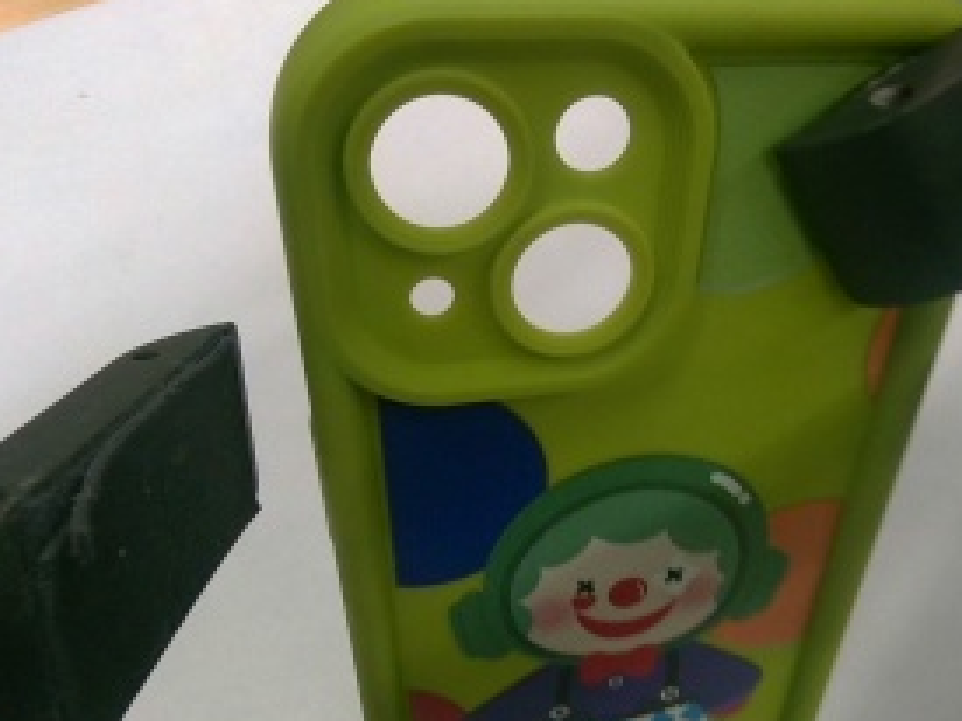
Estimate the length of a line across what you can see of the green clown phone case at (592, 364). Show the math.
Real span ≈ 7.6 cm
Edges: (306, 364), (928, 364)
Span in pixels = 928 − 306 = 622 px
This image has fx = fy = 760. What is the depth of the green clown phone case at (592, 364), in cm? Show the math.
Distance from the camera = focal length × real span / span in pixels = 760 × 7.6 / 622 = 9.3 cm
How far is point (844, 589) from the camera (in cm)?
12.0
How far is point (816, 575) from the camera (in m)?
0.12
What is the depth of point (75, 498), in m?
0.06
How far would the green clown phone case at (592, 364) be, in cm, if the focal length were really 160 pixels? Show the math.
Distance from the camera = focal length × real span / span in pixels = 160 × 7.6 / 622 = 2.0 cm
